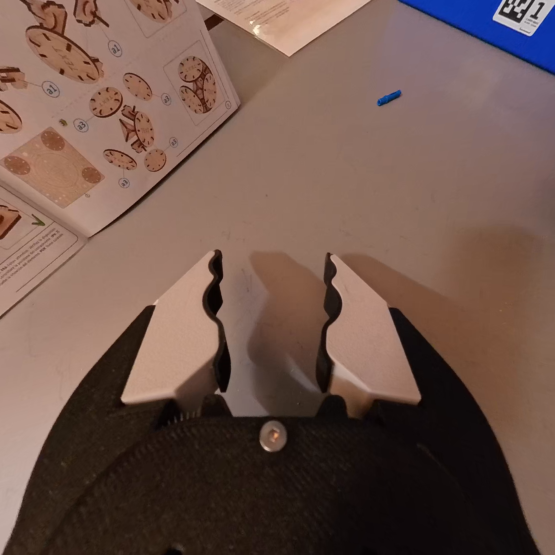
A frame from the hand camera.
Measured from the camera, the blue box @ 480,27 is 9.2 inches away.
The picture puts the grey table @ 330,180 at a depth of 7.7 inches.
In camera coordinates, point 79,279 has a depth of 7.0 inches.
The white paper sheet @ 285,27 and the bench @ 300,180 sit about 8.7 inches from each other.
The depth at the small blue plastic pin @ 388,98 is 8.5 inches.
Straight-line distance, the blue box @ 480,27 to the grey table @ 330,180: 9.3 inches.
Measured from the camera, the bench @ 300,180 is 7.8 inches away.
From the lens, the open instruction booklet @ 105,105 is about 6.2 inches away.
